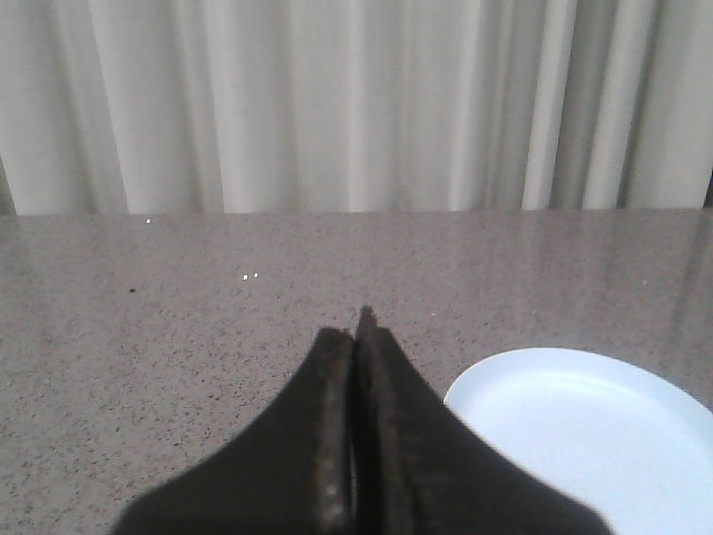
<question>Could you figure out which of the point at (409, 373) and the point at (130, 324) is farther away?</question>
<answer>point at (130, 324)</answer>
<question>Relative to the camera, is the point at (263, 430) farther off than the point at (66, 329)? Return a boolean.</question>
<answer>False</answer>
<question>Distance of the point at (100, 308) from the lens? Give it in metres. No need to be exact. Just the number.</question>
<answer>0.54</answer>
<question>In terms of depth, which comes first from the camera: the point at (254, 104) or the point at (202, 341)?</question>
<answer>point at (202, 341)</answer>
